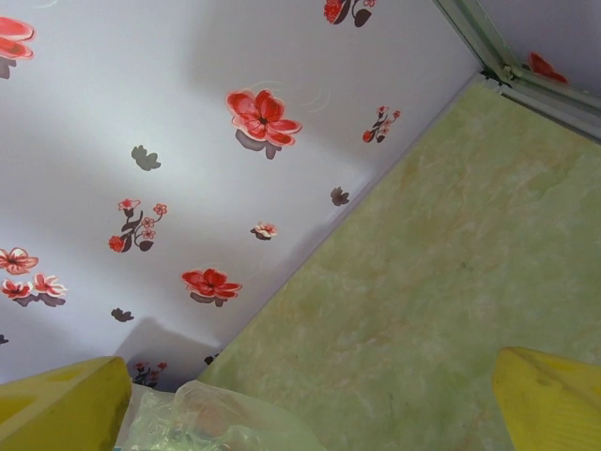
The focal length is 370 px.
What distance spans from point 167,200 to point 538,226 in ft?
1.652

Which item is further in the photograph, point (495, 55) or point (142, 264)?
point (142, 264)

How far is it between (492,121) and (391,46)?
0.574 ft

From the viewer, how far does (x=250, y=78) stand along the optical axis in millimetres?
495

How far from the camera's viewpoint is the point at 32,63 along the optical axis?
0.427 meters

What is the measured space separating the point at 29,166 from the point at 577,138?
2.245 feet

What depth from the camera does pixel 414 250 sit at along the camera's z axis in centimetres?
50.9

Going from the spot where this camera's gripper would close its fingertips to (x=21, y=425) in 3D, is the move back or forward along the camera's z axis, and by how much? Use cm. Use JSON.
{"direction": "back", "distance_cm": 3.1}

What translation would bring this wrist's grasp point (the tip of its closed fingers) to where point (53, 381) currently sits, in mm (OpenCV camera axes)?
(-55, -4, -16)

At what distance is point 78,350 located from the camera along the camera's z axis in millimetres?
717

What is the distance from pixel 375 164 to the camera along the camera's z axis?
2.053ft

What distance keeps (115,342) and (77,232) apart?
27.5 cm

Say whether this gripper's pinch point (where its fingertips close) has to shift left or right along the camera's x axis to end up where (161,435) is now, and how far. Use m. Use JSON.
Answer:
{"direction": "left", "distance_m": 0.099}

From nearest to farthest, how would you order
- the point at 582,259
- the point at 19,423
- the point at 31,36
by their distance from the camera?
1. the point at 19,423
2. the point at 582,259
3. the point at 31,36

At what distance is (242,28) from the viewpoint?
18.00 inches

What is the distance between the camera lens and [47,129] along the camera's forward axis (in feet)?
1.550

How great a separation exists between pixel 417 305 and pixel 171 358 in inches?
22.58

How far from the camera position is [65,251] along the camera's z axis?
0.583 metres

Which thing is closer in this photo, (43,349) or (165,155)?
(165,155)

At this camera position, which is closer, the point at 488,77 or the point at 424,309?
the point at 424,309

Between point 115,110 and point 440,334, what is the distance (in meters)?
0.501

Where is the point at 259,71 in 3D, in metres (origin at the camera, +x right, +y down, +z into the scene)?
(-0.059, -0.209, 0.493)

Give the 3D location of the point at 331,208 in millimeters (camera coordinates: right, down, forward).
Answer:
(50, -33, 659)

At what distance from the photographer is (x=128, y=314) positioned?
0.691m

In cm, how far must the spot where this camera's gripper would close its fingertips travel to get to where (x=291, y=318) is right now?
57.5

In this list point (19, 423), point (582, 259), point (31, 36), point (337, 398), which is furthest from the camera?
point (337, 398)

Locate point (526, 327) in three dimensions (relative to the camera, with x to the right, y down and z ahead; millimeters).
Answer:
(225, 102, 366)
